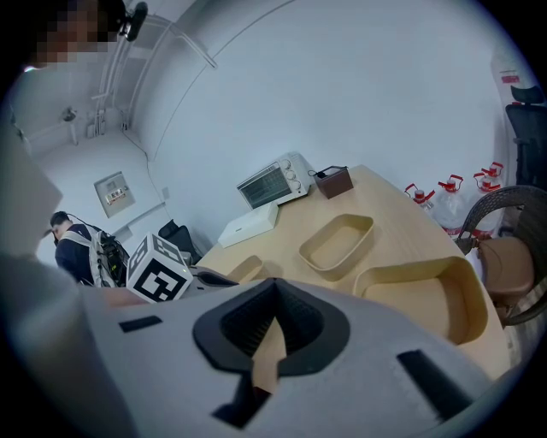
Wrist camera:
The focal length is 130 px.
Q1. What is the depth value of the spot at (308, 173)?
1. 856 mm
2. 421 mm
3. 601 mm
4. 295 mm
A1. 1

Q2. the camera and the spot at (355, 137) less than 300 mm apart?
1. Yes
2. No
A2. 2

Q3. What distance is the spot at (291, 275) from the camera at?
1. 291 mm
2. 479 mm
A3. 1

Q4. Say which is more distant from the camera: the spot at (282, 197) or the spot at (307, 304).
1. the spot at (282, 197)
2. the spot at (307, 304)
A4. 1

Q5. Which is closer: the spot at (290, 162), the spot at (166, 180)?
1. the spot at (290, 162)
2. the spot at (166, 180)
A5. 1

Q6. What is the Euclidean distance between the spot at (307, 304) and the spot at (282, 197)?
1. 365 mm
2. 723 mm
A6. 2

